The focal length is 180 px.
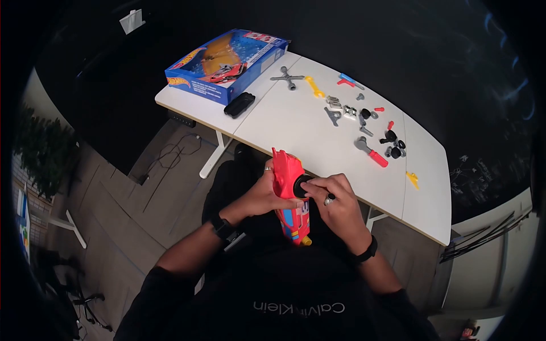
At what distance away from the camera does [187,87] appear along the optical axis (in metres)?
0.519

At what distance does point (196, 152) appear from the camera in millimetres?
1229

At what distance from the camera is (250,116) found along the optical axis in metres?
0.522

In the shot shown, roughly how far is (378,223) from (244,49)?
1.454 m

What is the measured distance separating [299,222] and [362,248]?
147 millimetres

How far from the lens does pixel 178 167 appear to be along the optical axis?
1158mm

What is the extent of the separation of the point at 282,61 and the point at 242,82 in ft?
0.941

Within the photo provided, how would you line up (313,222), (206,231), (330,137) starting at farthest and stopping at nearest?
(330,137) > (313,222) > (206,231)

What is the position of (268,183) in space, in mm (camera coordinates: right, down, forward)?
(-19, 21, 370)

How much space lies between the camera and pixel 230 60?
24.31 inches

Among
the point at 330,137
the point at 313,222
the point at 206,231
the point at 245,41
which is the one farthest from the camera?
the point at 245,41

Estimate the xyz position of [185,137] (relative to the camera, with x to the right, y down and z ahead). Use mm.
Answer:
(-761, -296, 1281)

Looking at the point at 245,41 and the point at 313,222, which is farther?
the point at 245,41

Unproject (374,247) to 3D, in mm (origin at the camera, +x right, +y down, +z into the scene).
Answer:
(197, 150, 292)

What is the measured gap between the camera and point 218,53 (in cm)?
61.3

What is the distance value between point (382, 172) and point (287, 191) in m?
0.366

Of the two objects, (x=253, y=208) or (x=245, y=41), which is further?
(x=245, y=41)

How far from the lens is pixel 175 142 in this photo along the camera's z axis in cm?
122.7

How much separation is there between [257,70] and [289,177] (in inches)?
18.73

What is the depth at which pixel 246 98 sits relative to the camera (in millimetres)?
525

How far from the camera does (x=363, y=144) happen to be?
0.518m

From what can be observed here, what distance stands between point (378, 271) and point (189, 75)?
30.22 inches

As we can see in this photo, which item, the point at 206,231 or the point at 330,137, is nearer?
the point at 206,231
